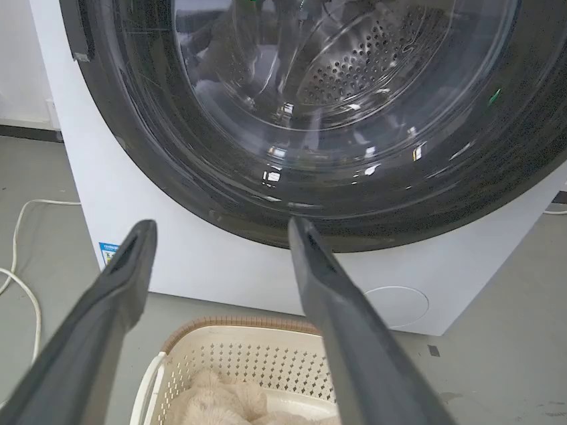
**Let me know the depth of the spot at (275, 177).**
39 cm

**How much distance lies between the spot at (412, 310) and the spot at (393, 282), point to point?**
8 cm

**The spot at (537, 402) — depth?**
57 cm

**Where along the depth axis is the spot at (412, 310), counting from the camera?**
55 cm

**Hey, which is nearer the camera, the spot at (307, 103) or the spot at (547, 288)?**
The spot at (307, 103)

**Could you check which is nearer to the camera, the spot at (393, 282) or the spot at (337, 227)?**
The spot at (337, 227)

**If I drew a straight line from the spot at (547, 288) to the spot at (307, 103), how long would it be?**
73 cm

